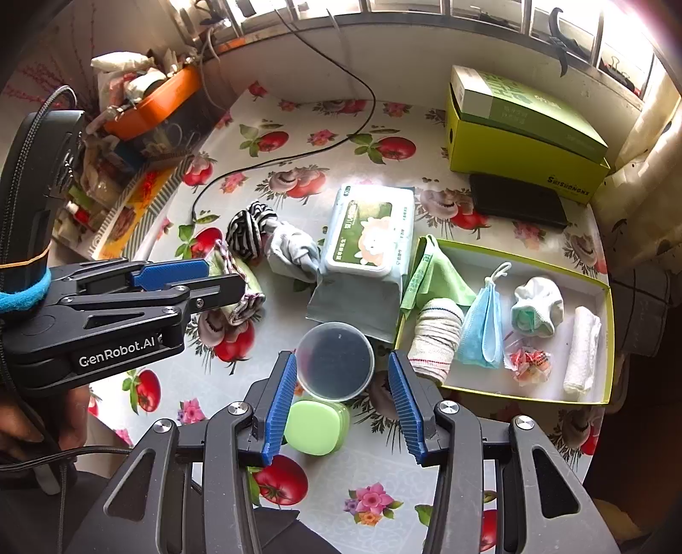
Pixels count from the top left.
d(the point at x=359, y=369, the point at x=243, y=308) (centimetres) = 16.0
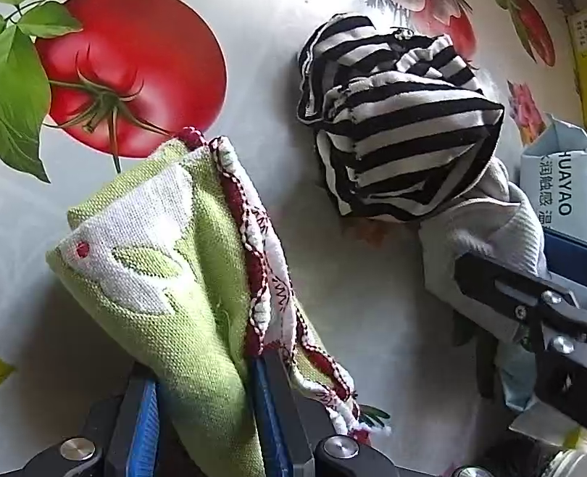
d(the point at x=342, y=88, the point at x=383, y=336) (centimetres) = 10.1
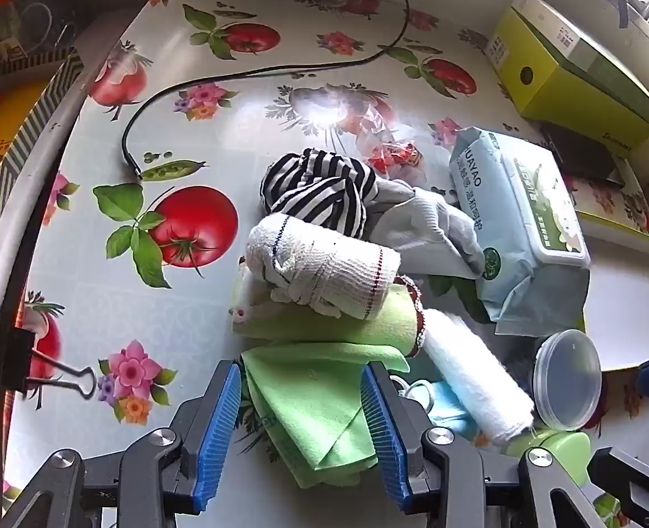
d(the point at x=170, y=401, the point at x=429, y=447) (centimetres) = 18.4
